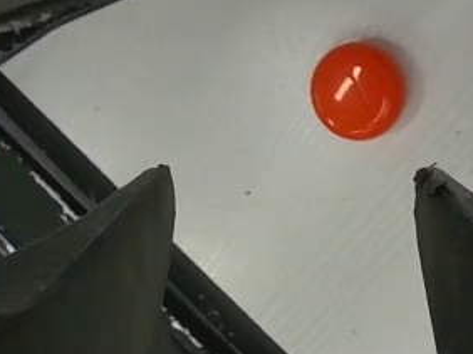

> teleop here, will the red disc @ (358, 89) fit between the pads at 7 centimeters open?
yes
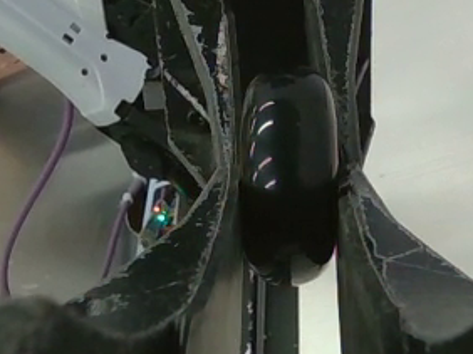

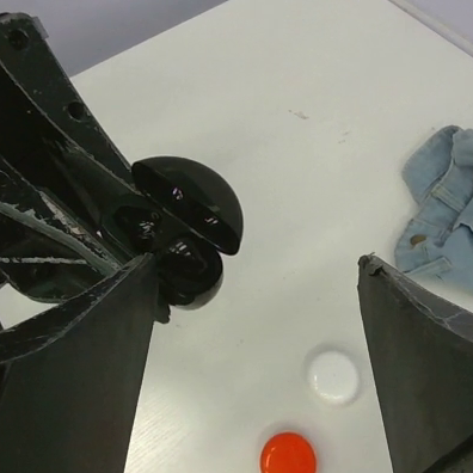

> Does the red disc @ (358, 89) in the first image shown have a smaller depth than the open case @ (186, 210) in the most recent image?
no
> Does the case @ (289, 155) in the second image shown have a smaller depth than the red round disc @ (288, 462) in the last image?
yes
